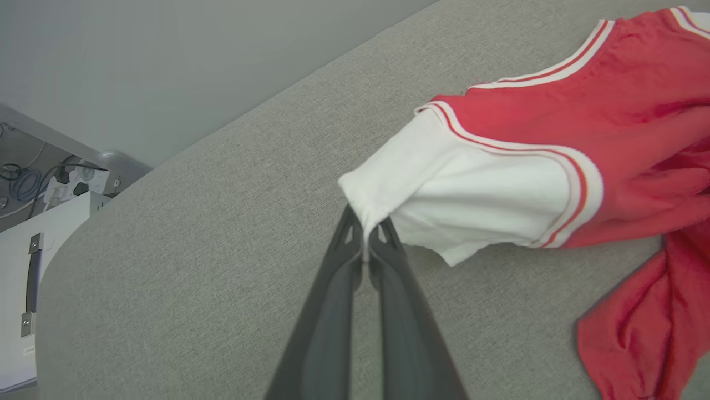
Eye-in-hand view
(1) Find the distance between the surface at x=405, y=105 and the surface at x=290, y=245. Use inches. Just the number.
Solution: 6
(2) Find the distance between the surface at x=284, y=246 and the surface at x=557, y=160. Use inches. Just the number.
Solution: 7
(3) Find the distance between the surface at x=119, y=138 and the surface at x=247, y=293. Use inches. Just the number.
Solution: 18
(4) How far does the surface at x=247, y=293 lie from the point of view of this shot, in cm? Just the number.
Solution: 21
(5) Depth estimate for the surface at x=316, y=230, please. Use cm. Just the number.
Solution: 22
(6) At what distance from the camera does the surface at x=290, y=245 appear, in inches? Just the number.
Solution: 9
